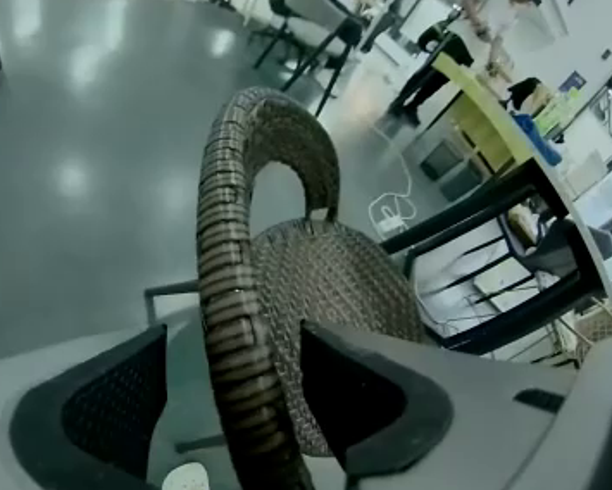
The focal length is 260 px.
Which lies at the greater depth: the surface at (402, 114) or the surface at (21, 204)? The surface at (402, 114).
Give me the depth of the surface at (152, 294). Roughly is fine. Roughly 658 mm.
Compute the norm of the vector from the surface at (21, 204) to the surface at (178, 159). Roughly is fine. Roughly 590 mm.
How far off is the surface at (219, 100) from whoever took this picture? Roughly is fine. Roughly 1180 mm.
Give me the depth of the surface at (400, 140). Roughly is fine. Roughly 2220 mm.
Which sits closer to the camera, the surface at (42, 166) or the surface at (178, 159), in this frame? The surface at (42, 166).
